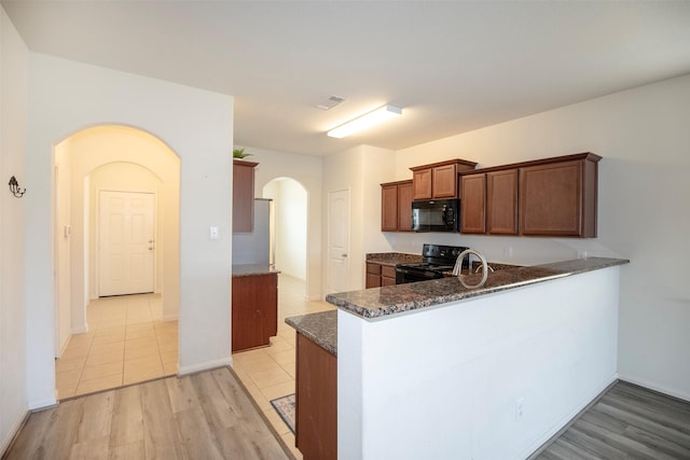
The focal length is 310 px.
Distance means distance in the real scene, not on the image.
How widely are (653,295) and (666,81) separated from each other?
1.89 m

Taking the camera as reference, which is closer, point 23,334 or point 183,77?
point 23,334

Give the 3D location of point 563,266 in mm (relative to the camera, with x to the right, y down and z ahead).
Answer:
(1698, 285, 2439)

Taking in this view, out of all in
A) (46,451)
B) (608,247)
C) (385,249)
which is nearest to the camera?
(46,451)

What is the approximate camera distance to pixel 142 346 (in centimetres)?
363

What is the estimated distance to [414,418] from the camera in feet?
4.30

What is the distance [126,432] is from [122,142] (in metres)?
3.79

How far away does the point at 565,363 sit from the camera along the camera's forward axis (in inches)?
87.9

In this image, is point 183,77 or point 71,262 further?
point 71,262

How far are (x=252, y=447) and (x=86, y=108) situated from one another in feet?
9.43

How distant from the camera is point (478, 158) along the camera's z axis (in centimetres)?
415

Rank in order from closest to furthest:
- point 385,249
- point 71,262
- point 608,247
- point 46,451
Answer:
point 46,451 → point 608,247 → point 71,262 → point 385,249

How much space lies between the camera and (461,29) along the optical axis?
6.72ft

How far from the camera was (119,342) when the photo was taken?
3744 mm

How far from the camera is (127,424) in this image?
2219 millimetres

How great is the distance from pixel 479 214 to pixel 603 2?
7.47ft

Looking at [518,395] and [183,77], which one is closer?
[518,395]

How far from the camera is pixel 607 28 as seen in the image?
2.02m

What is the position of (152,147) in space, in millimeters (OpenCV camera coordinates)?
(-2884, -1244, 4699)

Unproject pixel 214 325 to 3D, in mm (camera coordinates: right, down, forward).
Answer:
(-1289, 944, 3086)

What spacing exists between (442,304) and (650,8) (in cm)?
220

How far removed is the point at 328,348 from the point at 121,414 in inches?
78.5

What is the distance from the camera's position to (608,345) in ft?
9.35
